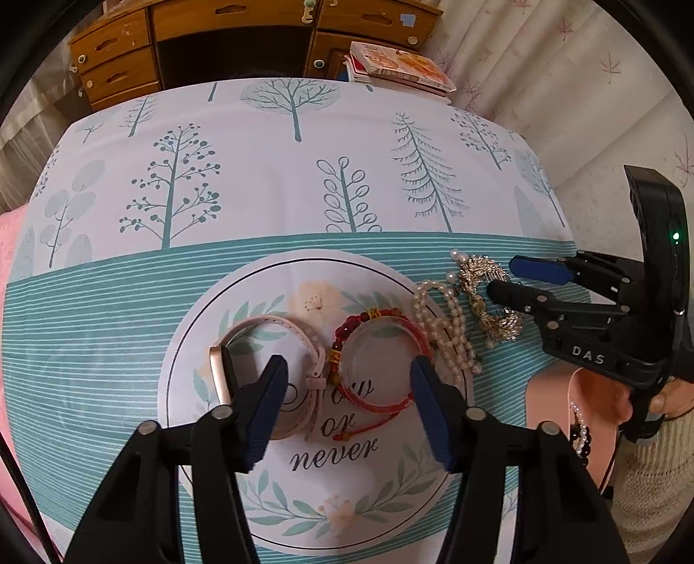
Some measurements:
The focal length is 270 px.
the tree-print cloth at pixel (277,181) further than 11 cm from cam
Write 1 for yes and 0 for no. (Use "null" if it's out of view.) -> 1
Where in the image can you see a pink strap watch? (Use "null" if it's out of view.) -> (260,338)
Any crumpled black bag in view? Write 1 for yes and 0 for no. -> 0
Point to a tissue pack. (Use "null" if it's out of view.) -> null
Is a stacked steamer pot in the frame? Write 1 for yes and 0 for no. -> 0
